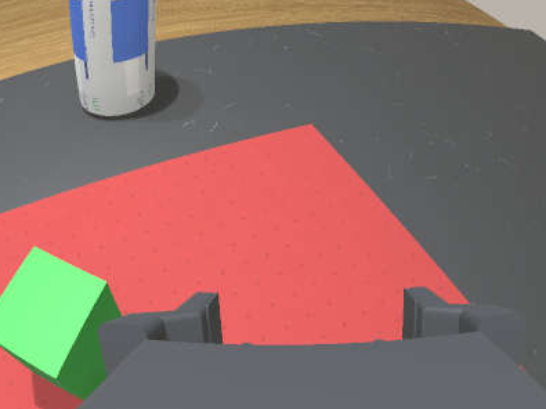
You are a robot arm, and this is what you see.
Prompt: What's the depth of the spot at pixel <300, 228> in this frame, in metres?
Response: 0.242m

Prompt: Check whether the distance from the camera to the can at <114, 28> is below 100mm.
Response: Nope

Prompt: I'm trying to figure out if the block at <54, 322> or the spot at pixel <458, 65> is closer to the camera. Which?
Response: The block at <54, 322>

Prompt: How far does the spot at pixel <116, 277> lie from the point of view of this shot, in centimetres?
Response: 19.9cm

